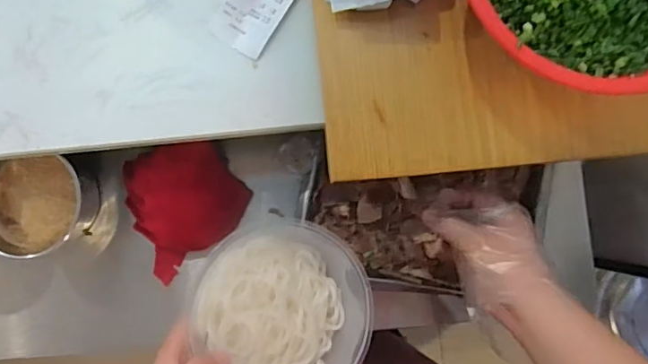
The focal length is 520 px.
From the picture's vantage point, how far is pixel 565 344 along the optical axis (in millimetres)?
413

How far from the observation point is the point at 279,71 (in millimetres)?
460

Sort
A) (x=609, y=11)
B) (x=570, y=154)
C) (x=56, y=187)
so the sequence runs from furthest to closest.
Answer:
(x=56, y=187), (x=570, y=154), (x=609, y=11)

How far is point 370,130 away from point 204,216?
208mm

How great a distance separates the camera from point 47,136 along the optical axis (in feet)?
1.443

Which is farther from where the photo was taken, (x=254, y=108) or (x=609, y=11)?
(x=254, y=108)

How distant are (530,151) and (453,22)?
0.119 metres

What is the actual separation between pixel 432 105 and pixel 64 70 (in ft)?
1.052

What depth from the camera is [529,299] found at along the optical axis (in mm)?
429

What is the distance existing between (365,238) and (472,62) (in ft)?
0.716

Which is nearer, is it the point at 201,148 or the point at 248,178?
the point at 201,148

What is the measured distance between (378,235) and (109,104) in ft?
1.017

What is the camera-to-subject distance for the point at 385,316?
2.451 ft

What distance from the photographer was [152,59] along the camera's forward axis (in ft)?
1.477

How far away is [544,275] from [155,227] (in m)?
0.355

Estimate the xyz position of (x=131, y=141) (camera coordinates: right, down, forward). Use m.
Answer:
(-0.174, -0.037, 0.450)

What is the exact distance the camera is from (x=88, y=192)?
1.786 feet

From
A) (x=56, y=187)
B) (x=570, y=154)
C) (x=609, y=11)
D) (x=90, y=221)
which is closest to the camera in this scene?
(x=609, y=11)

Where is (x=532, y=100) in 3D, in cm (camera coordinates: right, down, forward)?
(16.2, -6.5, 43.7)

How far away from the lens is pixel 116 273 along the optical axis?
0.564m

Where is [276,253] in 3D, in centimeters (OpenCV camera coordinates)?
(-4.1, 5.9, 43.7)

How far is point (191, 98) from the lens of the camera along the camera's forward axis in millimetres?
455

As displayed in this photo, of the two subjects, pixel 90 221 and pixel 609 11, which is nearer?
pixel 609 11
